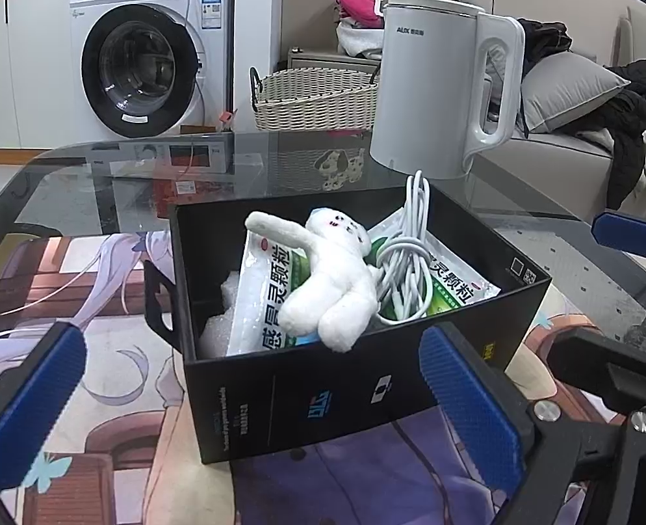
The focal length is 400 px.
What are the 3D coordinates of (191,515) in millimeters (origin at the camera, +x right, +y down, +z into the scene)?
(-50, 111, 140)

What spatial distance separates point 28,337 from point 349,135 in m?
0.553

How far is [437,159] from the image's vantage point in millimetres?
485

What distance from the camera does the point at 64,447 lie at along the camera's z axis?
15.0 centimetres

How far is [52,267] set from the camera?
25.8 centimetres

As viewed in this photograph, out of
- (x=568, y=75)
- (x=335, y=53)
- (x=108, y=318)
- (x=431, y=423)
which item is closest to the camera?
(x=431, y=423)

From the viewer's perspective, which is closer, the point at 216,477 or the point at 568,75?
the point at 216,477

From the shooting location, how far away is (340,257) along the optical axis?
0.568 feet

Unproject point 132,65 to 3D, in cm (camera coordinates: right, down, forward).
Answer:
(-71.0, -74.2, 125.2)

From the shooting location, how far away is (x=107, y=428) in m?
0.166

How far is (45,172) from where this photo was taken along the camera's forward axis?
0.421m

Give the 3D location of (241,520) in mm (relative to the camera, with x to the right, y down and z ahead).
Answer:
(-29, 112, 143)

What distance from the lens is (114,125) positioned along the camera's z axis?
4.026 feet

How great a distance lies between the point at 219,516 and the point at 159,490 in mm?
29

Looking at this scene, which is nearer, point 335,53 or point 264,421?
point 264,421

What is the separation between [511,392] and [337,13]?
189.6 centimetres

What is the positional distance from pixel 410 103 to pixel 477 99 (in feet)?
0.303

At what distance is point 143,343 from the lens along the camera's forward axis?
218 mm

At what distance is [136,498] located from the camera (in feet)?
0.462

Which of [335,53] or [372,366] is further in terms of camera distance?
[335,53]

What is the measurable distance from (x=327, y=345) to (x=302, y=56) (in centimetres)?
152.0

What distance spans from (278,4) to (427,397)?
157.0 cm

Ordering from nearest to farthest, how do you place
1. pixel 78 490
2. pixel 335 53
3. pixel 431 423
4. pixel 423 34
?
pixel 78 490 < pixel 431 423 < pixel 423 34 < pixel 335 53
